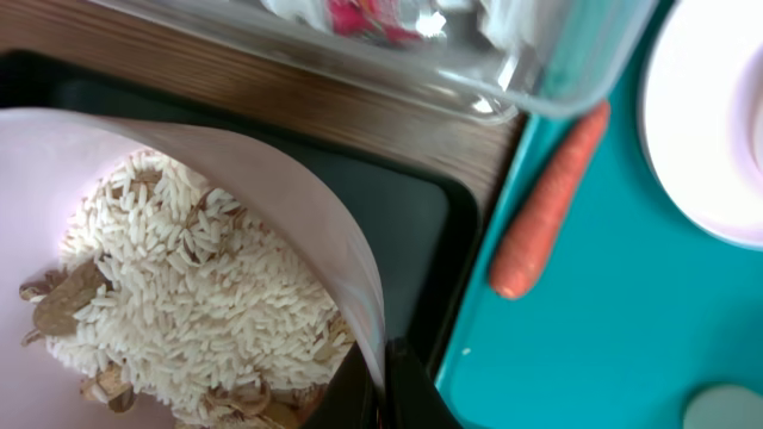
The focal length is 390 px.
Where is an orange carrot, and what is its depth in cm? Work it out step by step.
Pixel: (526, 246)
Edges: (503, 296), (585, 116)
Size in pixels = √((585 − 503)² + (296 − 116)²) = 198 px
Real size ≈ 11.8 cm
Depth = focal length × real size ÷ size in pixels = 390 × 11.8 ÷ 198 = 23.2 cm
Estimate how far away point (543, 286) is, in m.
0.262
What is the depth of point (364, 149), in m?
0.241
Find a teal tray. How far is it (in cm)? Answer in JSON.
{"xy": [591, 355], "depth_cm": 27.4}
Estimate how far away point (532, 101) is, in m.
0.139
